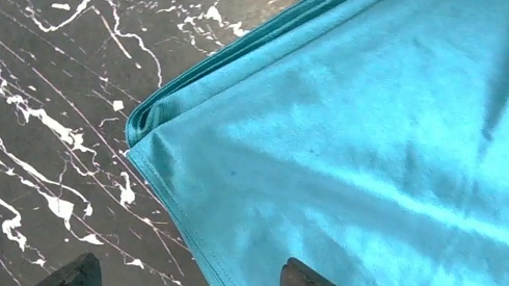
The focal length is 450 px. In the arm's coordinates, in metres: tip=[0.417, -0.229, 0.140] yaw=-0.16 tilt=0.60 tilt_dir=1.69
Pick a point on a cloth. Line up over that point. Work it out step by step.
Cloth: pixel (397, 144)
Going straight down, the gripper lands at: (230, 176)
Gap right in the image: about 0.092 m
Gap up in the image: about 0.023 m
Image right, in the arm's axes = (cos(yaw), sin(yaw)) = (cos(-0.16), sin(-0.16)) = (0.987, -0.159)
Image up, in the arm's axes = (-sin(yaw), cos(yaw)) = (0.159, 0.987)
Move = gap right * image right + gap up * image up = 0.092 * (0.987, -0.159) + 0.023 * (0.159, 0.987) = (0.094, 0.008) m
Goal = tip + move = (0.417, -0.229) + (0.094, 0.008) = (0.511, -0.221) m
Distance to move = sqrt(0.094^2 + 0.008^2) = 0.094 m
Lined up before the move (within 0.02 m)? 0.094 >= 0.02, so no
